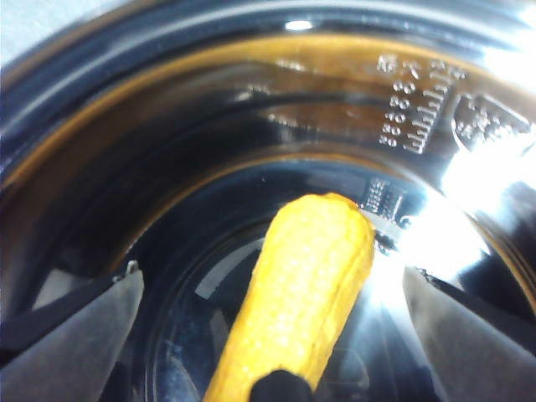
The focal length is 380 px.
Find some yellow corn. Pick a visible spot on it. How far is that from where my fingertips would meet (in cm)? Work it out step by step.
Where the fingertips would meet: at (274, 272), depth ~ 13.4 cm
Yellow corn: at (311, 270), depth ~ 12.5 cm
Forward = object depth - fingertip depth = 12.5 - 13.4 = -0.9 cm
Right of the fingertips ~ 1.2 cm
Down from the fingertips ~ -0.3 cm
Distance = sqrt(forward**2 + right**2 + down**2) = sqrt((-0.9)**2 + 1.2**2 + (-0.3)**2) = 1.5 cm
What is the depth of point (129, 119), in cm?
13.4
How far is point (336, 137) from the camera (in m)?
0.159
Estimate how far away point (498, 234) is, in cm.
14.5
